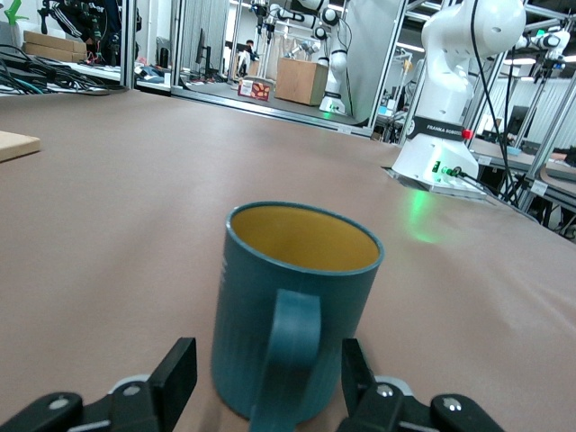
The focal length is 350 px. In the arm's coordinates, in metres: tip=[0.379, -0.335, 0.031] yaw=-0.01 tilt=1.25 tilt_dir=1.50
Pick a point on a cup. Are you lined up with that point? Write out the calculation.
Cup: at (243, 306)
Spot straight below the gripper: (255, 415)
Gap right in the image ≈ -0.015 m
Gap up in the image ≈ -0.001 m
Image right, in the arm's axes = (cos(yaw), sin(yaw)) = (cos(-0.01), sin(-0.01)) = (1.000, -0.010)
Image up, in the arm's axes = (-sin(yaw), cos(yaw)) = (0.010, 1.000)
Move = gap right × image right + gap up × image up = -0.015 × (1.000, -0.010) + (-0.001) × (0.010, 1.000) = (-0.015, -0.001) m
Target = tip + move = (0.379, -0.335) + (-0.015, -0.001) = (0.364, -0.336) m
Length of the move = √((-0.015)² + (-0.001)²) = 0.015 m
Lined up (within 0.02 m)? 0.015 < 0.02, so yes
